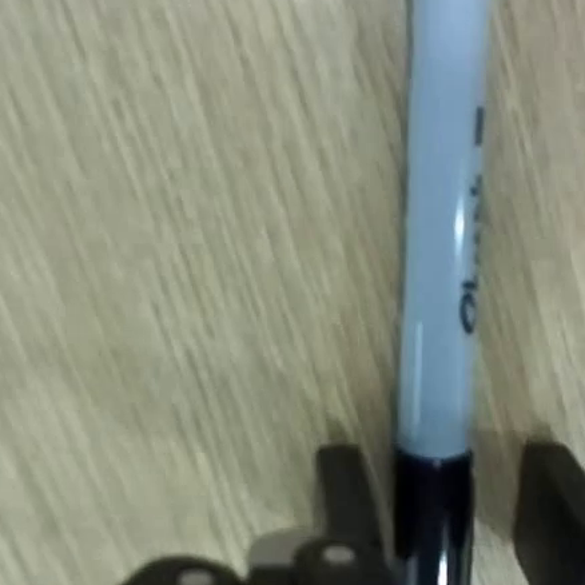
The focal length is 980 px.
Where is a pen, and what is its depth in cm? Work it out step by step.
Pixel: (432, 421)
Edge pixels: (404, 284), (478, 287)
Size in the image = √((478 - 404)² + (287 - 284)²) = 74 px
Physical size ≈ 1.1 cm
Depth = focal length × physical size / size in the image = 980 × 1.1 / 74 = 14.6 cm
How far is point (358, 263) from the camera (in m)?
0.148
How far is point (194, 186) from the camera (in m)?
0.144
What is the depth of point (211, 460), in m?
0.158
